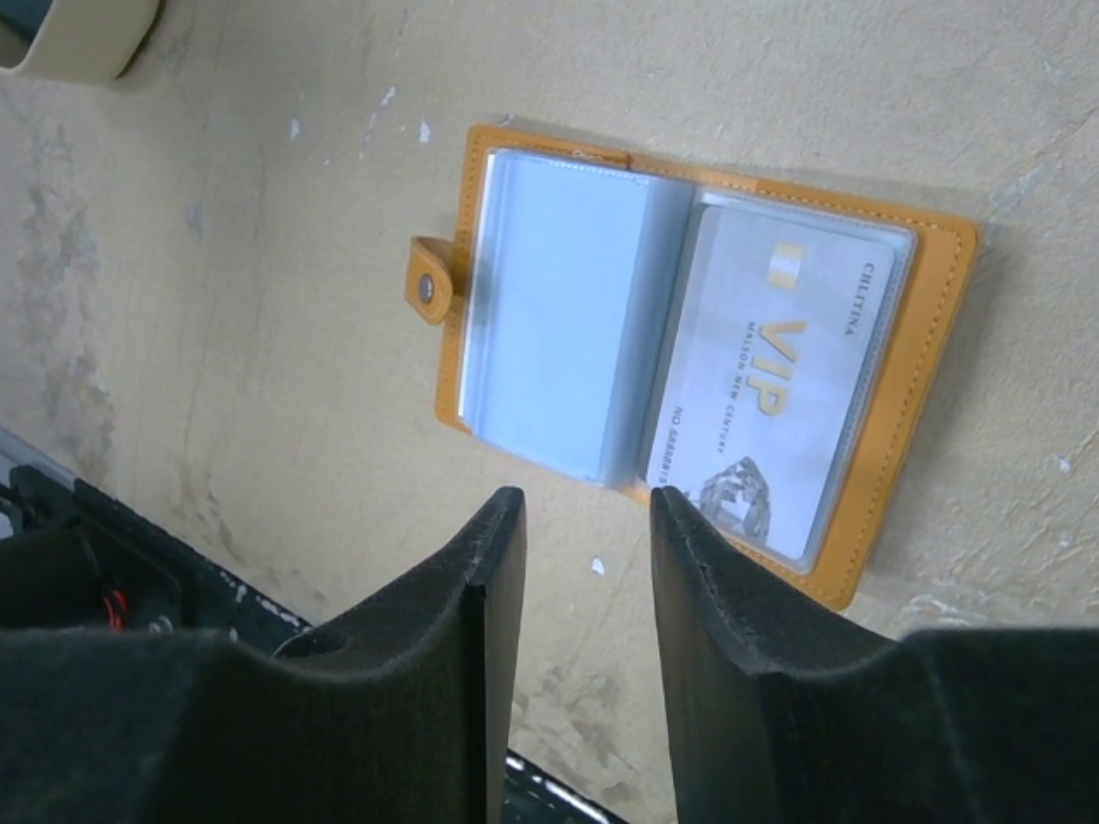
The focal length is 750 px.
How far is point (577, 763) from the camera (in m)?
0.285
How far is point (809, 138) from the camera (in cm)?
19.4
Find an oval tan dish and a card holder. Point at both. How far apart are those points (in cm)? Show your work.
Oval tan dish: pixel (81, 47), depth ≈ 31.6 cm
Card holder: pixel (694, 313), depth ≈ 21.0 cm
Offset in the image plane ≈ 28.1 cm
Depth offset = 31.6 - 21.0 = 10.6 cm
Distance = √(offset in the image plane² + depth offset²) = √(28.1² + 10.6²) = 30.0 cm
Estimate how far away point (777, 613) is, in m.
0.083
